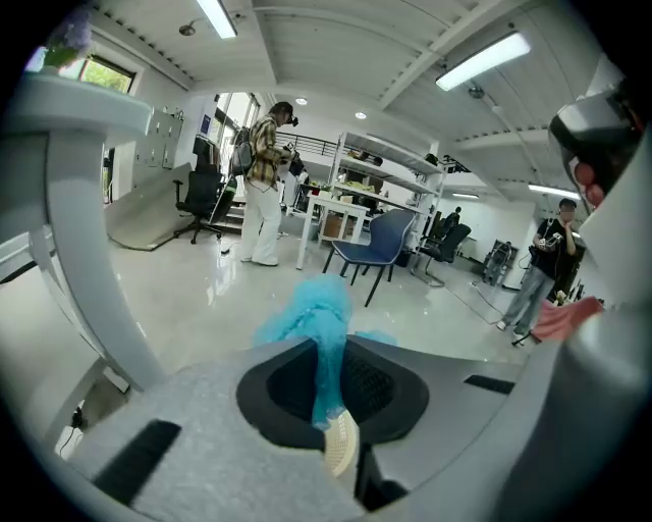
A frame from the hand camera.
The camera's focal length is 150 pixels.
**Tell me the distance from the camera to point (347, 219). (Unit: centimetres) Roughly is fine. Tell me briefly.**
Close to 250 centimeters.

**depth check: point (282, 244) vs point (423, 228), which is farther
Tell me briefly.**
Point (423, 228).

**Work out how far point (356, 120) is from the camera's viewpoint. (Unit: centimetres) Roughly is fine. Tell me briefly.**
Maybe 562 centimeters.

